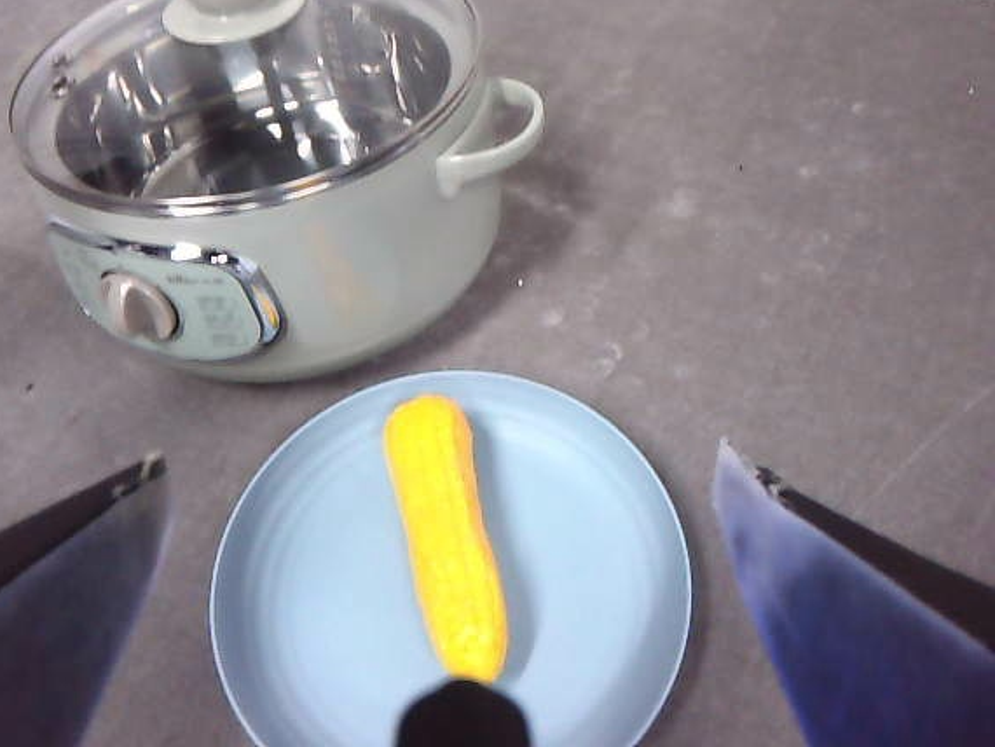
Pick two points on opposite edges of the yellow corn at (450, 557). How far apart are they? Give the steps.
Real size ≈ 12.4 cm
Opposite edges: (419, 396), (474, 677)
Size in the image = √((474 - 419)² + (677 - 396)²) = 286 px
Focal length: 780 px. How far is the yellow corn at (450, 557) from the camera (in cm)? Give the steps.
Depth = focal length · real size / size in the image = 780 · 12.4 / 286 = 33.8 cm
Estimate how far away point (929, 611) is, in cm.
7.2
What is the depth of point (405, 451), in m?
0.355
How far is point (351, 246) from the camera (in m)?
0.357
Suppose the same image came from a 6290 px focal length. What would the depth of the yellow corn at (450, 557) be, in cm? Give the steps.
Depth = focal length · real size / size in the image = 6290 · 12.4 / 286 = 272.7 cm
